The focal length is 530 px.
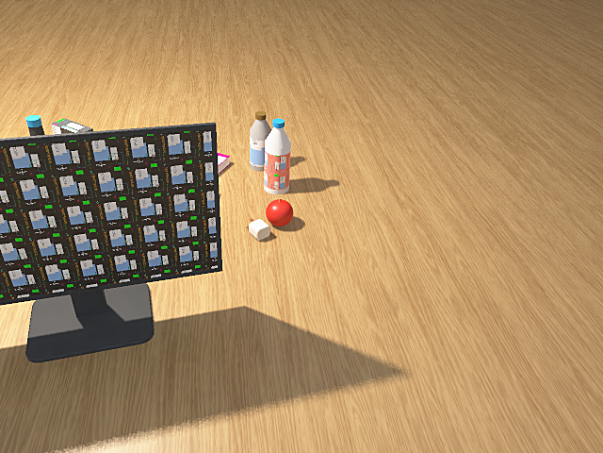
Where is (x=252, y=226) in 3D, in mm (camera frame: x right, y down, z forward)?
(-117, -1, 1245)

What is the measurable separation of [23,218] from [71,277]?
144mm

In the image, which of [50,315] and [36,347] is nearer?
[36,347]

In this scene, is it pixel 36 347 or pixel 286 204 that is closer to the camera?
pixel 36 347

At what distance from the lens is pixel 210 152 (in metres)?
0.880

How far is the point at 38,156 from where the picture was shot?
79.9cm

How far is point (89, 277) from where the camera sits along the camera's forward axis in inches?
37.52

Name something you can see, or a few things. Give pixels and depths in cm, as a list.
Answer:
- plug (258,228): 123.2 cm
- bottle (277,159): 135.7 cm
- monitor (64,228): 88.2 cm

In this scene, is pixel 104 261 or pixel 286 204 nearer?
pixel 104 261

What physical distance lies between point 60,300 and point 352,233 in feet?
2.175

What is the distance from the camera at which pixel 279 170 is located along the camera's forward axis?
1.375m

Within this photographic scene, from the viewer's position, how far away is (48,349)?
37.08 inches

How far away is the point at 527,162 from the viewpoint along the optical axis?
5.406 feet

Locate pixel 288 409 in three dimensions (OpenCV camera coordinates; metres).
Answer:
(-0.021, 0.304, 0.879)

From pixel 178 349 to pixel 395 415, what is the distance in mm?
403

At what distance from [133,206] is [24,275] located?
8.84 inches

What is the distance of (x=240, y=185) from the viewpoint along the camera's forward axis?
4.744ft

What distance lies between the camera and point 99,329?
985mm
